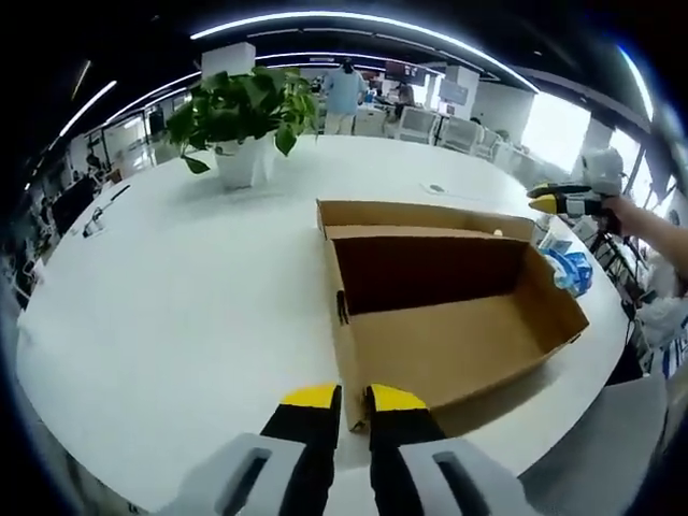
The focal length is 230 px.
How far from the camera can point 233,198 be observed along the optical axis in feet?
1.383

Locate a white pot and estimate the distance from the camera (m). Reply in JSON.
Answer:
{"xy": [239, 165], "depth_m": 0.405}

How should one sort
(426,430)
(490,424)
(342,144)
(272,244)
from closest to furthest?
(426,430) < (490,424) < (272,244) < (342,144)

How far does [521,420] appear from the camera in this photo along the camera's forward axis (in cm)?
17.0

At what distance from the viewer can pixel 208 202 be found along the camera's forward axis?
40.8 centimetres

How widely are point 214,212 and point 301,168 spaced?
0.900ft

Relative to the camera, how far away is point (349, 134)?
2448mm

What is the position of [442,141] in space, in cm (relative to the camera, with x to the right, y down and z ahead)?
(131.1, -207.0, 273.1)

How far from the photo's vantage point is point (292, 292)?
0.883 ft

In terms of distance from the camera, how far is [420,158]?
74.0 centimetres

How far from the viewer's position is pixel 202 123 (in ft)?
0.884

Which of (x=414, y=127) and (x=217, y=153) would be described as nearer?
(x=217, y=153)

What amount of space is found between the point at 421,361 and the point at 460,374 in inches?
1.88

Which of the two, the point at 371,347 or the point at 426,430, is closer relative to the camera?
the point at 426,430

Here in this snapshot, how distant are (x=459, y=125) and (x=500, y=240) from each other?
330.8 cm

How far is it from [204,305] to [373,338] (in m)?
0.211

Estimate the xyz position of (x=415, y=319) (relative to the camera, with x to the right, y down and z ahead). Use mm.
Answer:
(72, 46, 256)

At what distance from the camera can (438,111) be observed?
2650 millimetres

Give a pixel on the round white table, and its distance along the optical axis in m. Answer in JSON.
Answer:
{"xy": [183, 290], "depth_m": 0.249}
